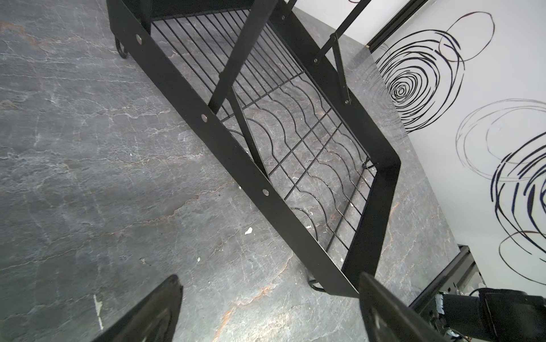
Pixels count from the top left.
1. What forward advance puts the fingertips level with the dish rack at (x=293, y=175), in cm?
~21.0 cm
2. left or right for the dish rack
right
